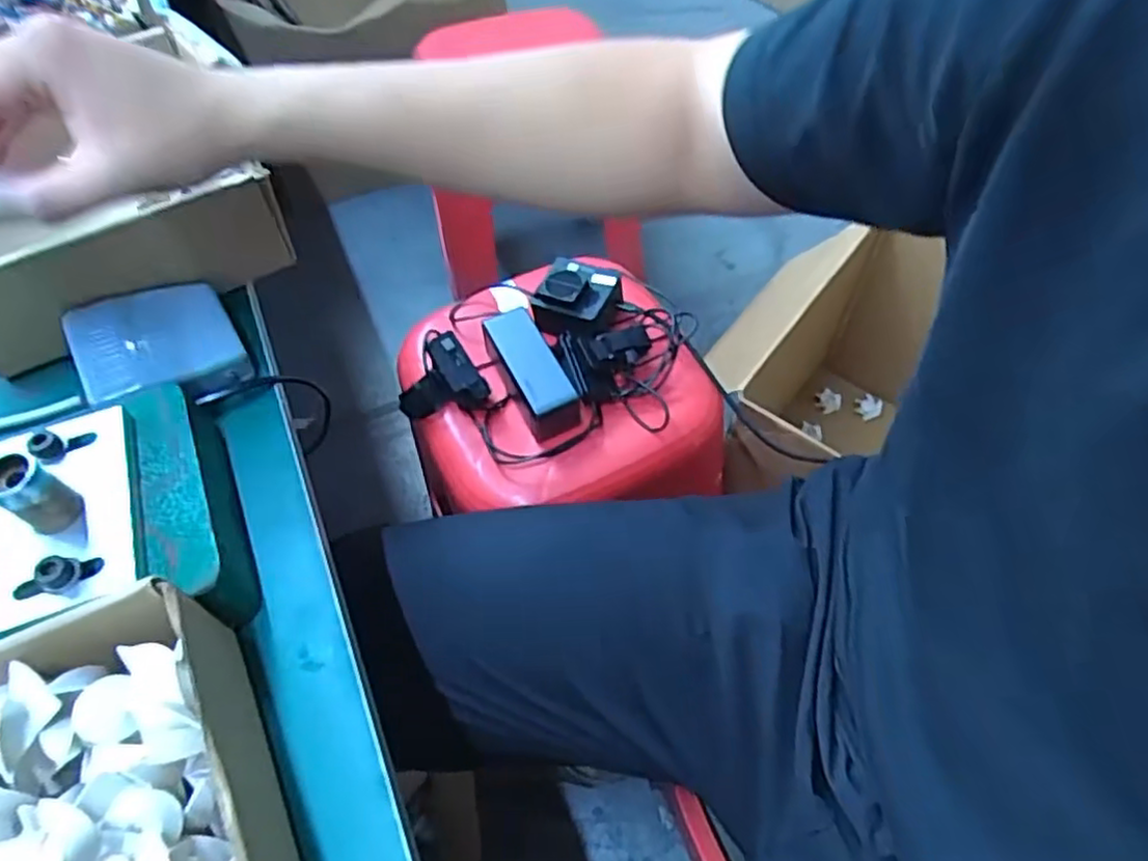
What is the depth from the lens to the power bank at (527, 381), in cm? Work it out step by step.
Edge pixels: (500, 313), (564, 431)
Real size across the line of sight ≈ 13.7 cm
Size in pixels = √((564 - 500)² + (431 - 313)²) = 134 px
Focal length ≈ 710 px
Distance from the camera = focal length · real size / size in pixels = 710 · 13.7 / 134 = 72.6 cm
